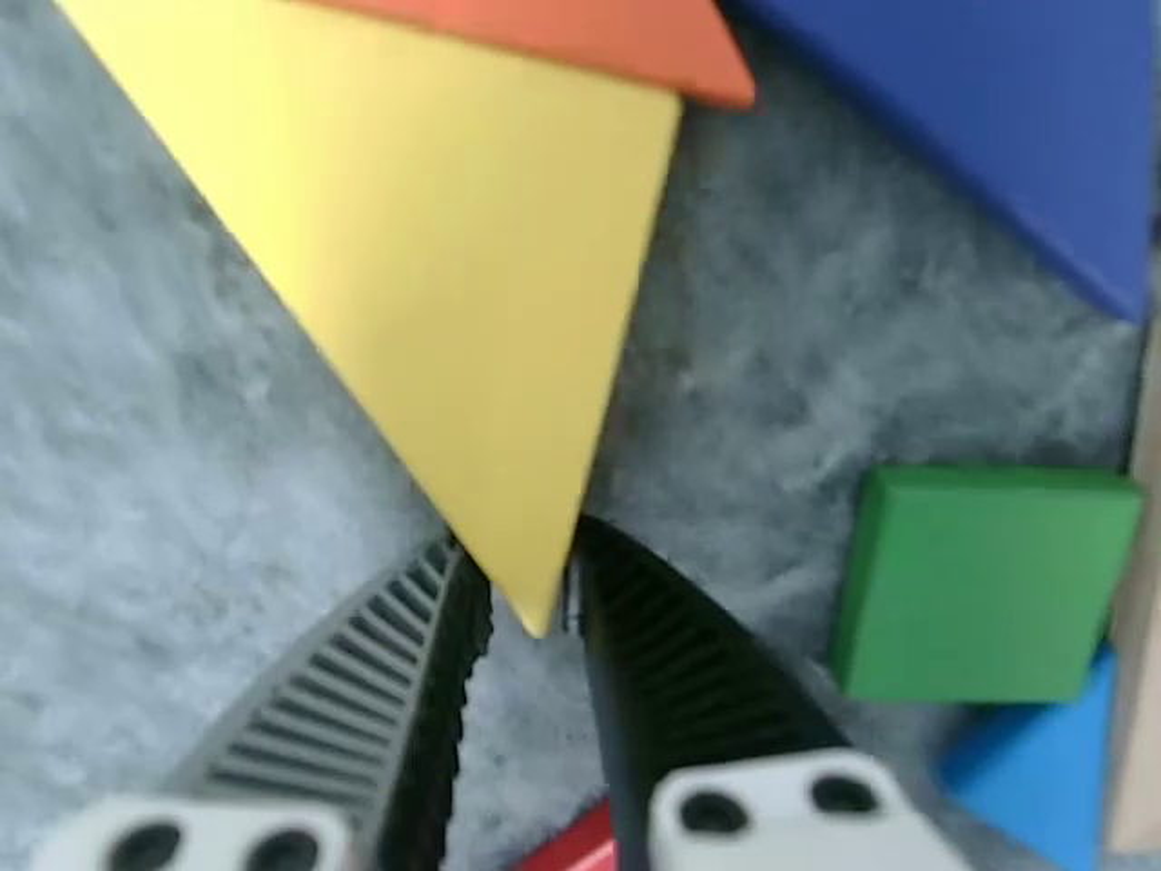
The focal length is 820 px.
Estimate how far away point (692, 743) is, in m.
0.08
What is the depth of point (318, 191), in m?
0.09
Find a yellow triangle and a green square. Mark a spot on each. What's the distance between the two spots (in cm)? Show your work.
Yellow triangle: at (441, 198), depth ~ 9.2 cm
Green square: at (985, 570), depth ~ 11.0 cm
Offset across the image ~ 8.3 cm
Depth offset = 11.0 - 9.2 = 1.8 cm
Distance = sqrt(offset across the image**2 + depth offset**2) = sqrt(8.3**2 + 1.8**2) = 8.5 cm
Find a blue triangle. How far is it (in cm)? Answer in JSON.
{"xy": [1025, 772], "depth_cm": 12.4}
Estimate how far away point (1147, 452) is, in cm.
10.8
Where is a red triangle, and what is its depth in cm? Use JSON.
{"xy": [672, 44], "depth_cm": 8.5}
